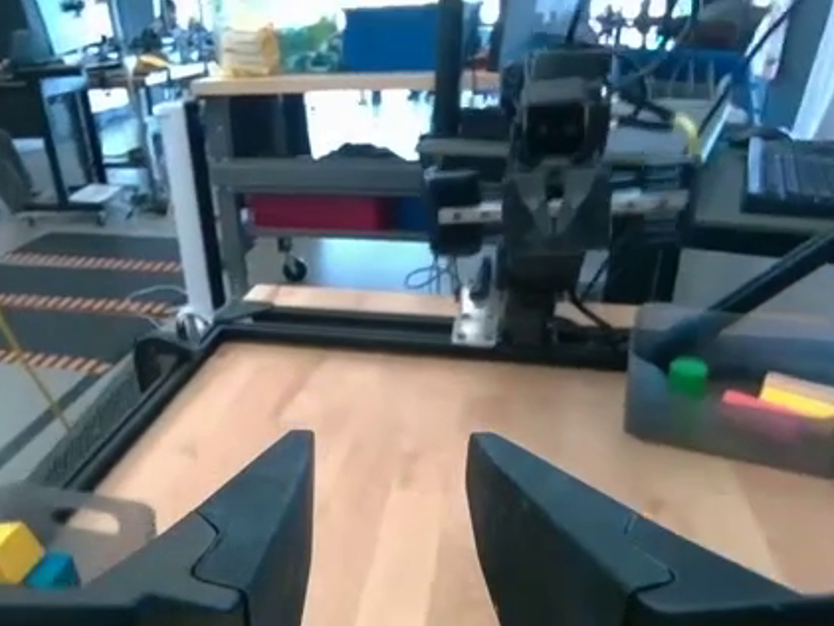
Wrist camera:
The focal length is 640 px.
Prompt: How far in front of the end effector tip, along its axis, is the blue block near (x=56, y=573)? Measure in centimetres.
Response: 26.9 centimetres.

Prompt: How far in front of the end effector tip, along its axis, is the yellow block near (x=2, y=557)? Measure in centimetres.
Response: 25.8 centimetres.

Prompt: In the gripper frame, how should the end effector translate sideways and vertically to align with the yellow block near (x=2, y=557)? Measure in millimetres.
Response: Left by 231 millimetres and down by 214 millimetres.

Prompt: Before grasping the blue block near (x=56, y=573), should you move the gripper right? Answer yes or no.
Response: No.

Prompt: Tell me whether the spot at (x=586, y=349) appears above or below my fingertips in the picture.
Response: Above.

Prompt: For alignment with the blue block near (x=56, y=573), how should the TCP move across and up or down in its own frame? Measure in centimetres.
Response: Left by 20.2 centimetres and down by 23.6 centimetres.

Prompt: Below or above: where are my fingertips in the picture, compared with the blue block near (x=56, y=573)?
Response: Above.

